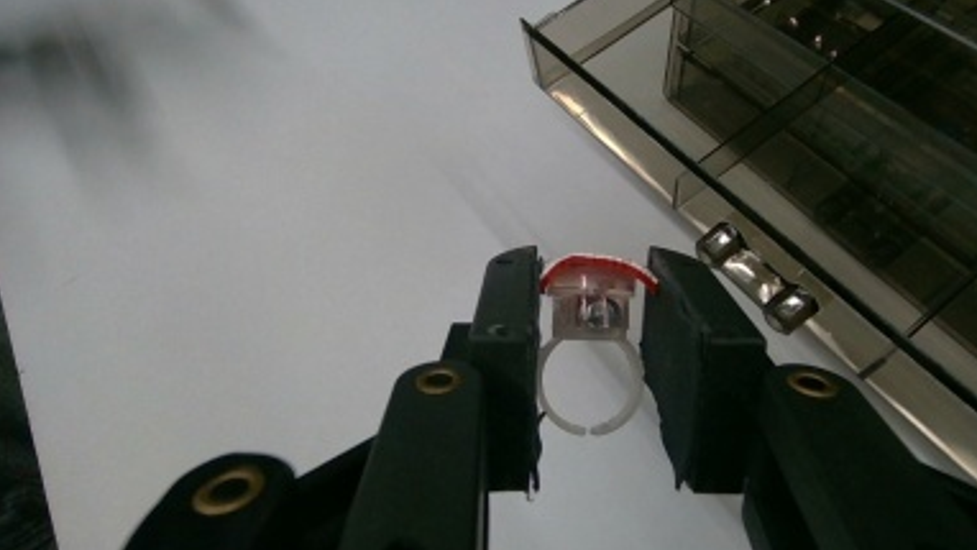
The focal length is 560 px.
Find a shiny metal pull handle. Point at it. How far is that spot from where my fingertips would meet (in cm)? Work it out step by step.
Where the fingertips would meet: at (580, 283), depth ≈ 11.2 cm
Shiny metal pull handle: at (783, 298), depth ≈ 14.1 cm
Ahead = object depth − fingertip depth = 14.1 − 11.2 = 2.9 cm
Right of the fingertips ≈ 5.4 cm
Down from the fingertips ≈ 0.6 cm
Distance = √(ahead² + right² + down²) = √(2.9² + 5.4² + 0.6²) = 6.2 cm
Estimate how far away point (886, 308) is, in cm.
22.1
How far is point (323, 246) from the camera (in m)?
0.27
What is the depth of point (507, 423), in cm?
7.2
